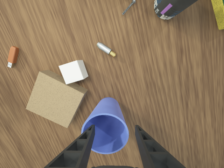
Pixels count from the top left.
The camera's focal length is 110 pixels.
Q: Estimate how far the bolt near (128,7) lies from the box near (55,98) in the physical scene. [inches]
A: 9.4
Q: does the camera sit more than 6 inches from the bolt near (128,7)
A: yep
Q: the camera and the cube near (73,71) less than 10 inches apart?
A: yep
Q: Looking at this photo, what's the depth of the cup near (107,127)? [inches]
A: 9.2
